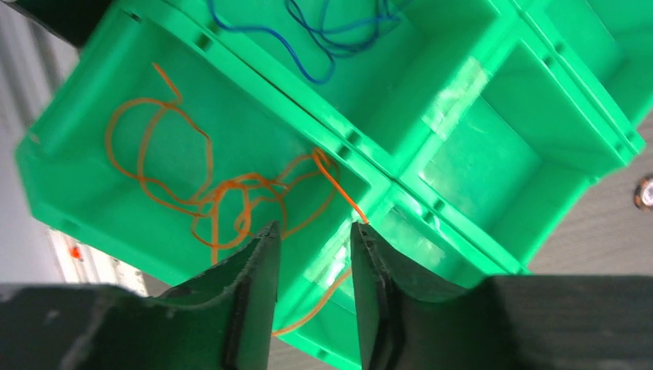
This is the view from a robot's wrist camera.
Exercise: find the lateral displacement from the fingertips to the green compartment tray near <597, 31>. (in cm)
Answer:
right by 24.3 centimetres
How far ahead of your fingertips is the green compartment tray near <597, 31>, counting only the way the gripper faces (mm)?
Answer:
209 millimetres
